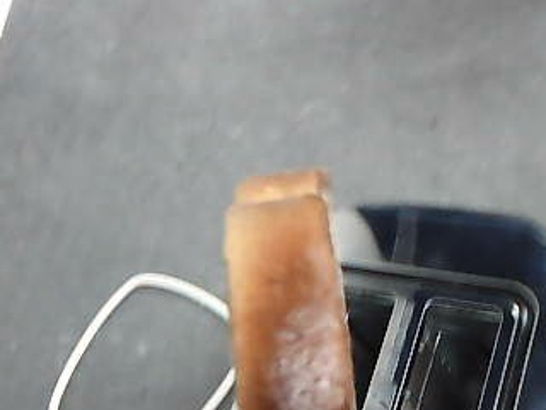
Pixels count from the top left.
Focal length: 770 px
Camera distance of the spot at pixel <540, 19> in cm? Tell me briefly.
That's 66.3 cm.
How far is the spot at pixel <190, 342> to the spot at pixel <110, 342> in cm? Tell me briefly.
roughly 8.1 cm
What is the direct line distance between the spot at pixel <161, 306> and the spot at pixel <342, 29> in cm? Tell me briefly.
Somewhere around 31.2 cm.
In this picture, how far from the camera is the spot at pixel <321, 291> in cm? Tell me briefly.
It's about 11.5 cm away.
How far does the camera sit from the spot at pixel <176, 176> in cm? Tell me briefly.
74.8 cm.
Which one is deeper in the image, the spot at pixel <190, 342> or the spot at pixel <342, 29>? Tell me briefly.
The more distant is the spot at pixel <342, 29>.
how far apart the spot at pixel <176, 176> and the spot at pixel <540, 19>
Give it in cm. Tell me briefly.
Looks like 35.0 cm.
